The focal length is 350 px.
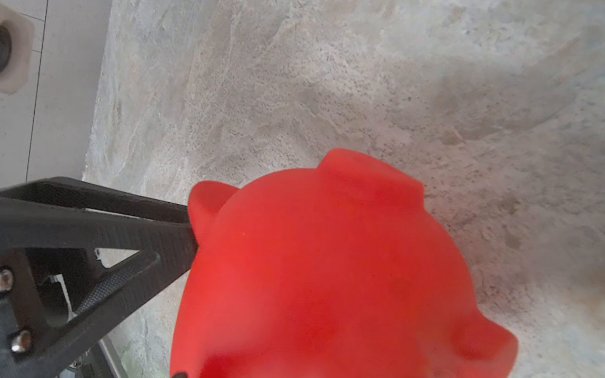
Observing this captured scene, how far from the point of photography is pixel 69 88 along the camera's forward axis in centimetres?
51.1

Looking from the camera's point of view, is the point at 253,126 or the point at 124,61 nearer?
the point at 253,126

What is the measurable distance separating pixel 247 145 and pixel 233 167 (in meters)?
0.021

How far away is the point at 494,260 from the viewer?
147mm

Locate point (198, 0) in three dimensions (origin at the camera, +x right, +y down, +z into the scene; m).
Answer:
(-0.088, -0.148, 0.297)

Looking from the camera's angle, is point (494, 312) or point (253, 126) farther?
point (253, 126)

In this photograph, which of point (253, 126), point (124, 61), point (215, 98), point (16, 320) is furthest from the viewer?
point (124, 61)

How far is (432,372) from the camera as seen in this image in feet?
0.336

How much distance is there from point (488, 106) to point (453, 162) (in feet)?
0.084

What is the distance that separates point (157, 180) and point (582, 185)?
32.1 cm

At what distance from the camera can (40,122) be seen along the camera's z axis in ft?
1.664

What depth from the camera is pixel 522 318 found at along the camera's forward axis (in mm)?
140

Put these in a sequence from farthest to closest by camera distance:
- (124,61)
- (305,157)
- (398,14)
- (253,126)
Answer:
(124,61) → (253,126) → (305,157) → (398,14)

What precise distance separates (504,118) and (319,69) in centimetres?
10.4

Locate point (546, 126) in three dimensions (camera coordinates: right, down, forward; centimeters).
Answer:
(9.3, -2.2, 13.6)

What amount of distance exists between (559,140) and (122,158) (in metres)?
0.394

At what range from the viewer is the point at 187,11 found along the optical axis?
0.309 meters

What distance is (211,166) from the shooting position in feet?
0.918

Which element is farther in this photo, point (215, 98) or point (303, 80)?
point (215, 98)

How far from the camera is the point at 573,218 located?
0.130 meters

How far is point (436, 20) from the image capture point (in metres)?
0.164

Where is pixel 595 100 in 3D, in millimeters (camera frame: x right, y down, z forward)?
(104, -29, 127)
